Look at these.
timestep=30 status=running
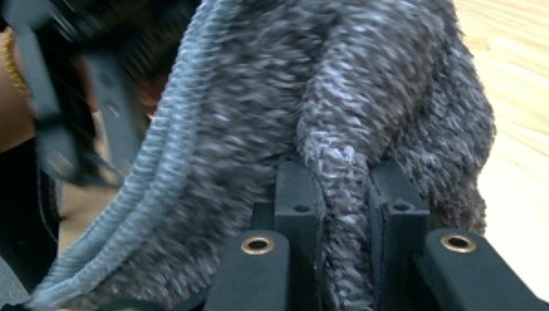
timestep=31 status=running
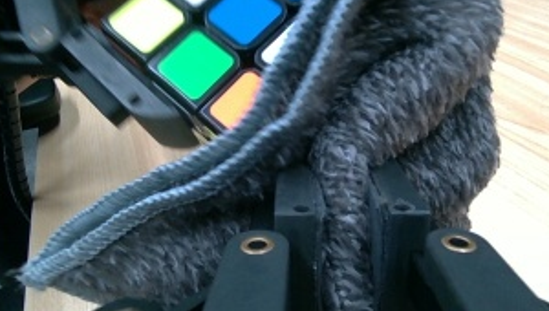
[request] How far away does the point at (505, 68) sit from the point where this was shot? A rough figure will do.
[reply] 338 millimeters
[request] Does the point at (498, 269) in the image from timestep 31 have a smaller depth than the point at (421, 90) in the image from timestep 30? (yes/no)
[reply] yes
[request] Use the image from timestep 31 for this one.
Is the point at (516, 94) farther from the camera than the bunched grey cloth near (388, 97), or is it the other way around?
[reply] the point at (516, 94)
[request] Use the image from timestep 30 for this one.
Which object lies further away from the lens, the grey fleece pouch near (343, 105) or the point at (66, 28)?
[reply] the point at (66, 28)
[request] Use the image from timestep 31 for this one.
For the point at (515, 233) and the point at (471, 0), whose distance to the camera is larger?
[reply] the point at (515, 233)
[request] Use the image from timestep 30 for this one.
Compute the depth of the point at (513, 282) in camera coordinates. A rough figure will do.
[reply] 57 millimeters
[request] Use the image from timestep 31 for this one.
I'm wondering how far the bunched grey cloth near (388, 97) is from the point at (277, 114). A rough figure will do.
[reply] 22 millimeters
